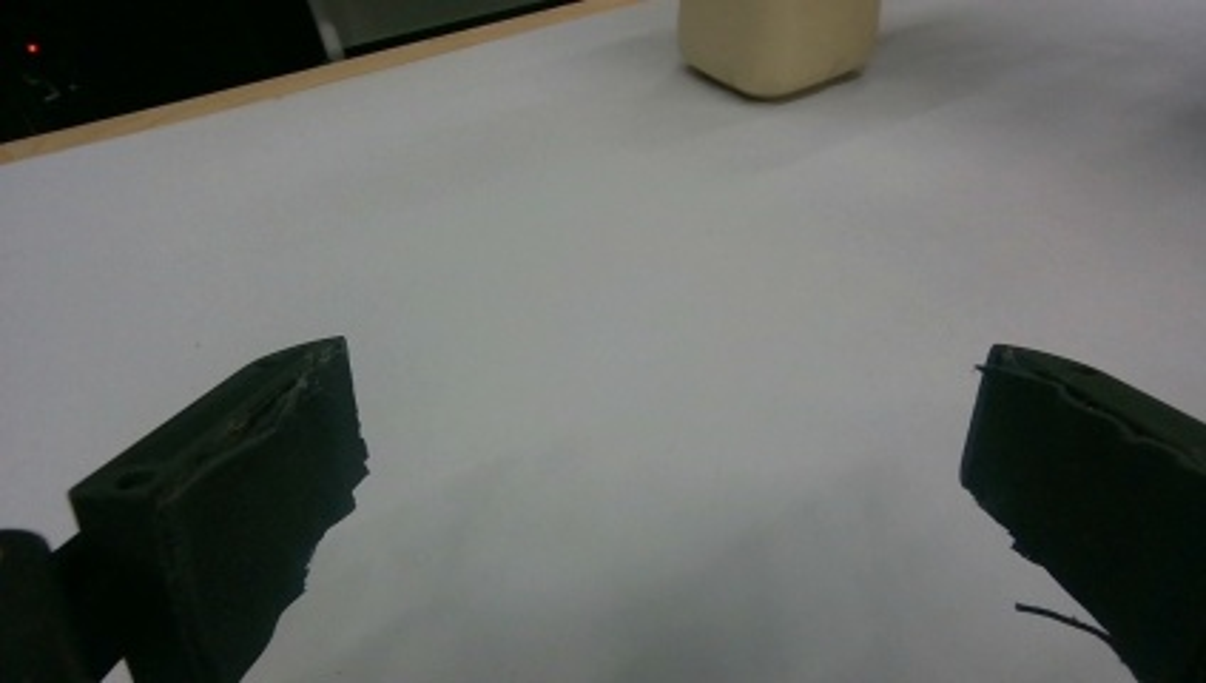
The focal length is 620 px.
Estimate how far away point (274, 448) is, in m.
0.07
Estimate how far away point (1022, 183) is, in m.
0.24
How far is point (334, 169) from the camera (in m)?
0.29
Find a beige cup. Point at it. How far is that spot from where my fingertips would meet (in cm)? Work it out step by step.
Where the fingertips would meet: at (655, 383), depth ≈ 11.4 cm
Beige cup: at (772, 46), depth ≈ 28.6 cm
Forward = object depth − fingertip depth = 28.6 − 11.4 = 17.2 cm
Right of the fingertips ≈ 6.9 cm
Down from the fingertips ≈ -14.5 cm
Straight-line distance = √(forward² + right² + down²) = √(17.2² + 6.9² + (-14.5)²) = 23.5 cm
